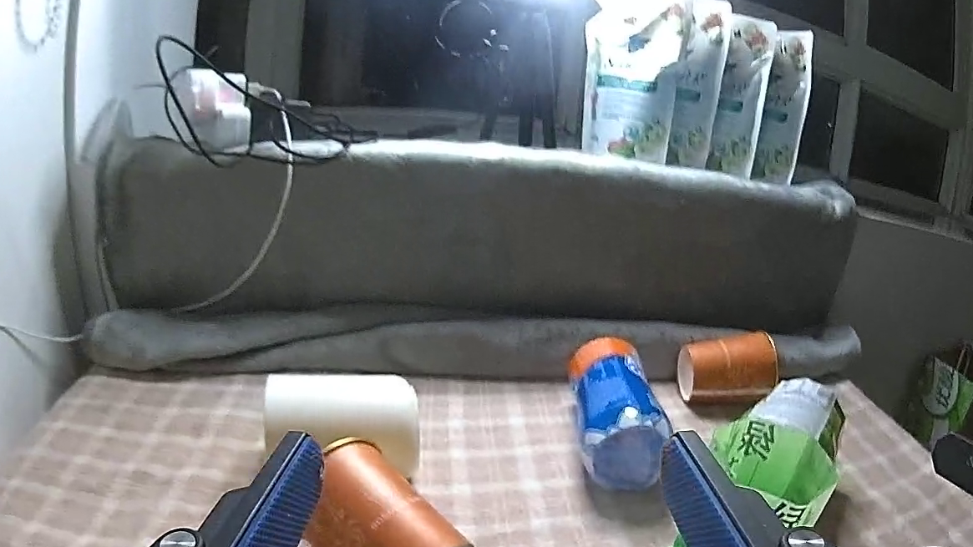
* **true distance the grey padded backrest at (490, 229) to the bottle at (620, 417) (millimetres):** 215
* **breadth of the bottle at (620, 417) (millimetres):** 58
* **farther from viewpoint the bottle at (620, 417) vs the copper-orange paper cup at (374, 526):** bottle
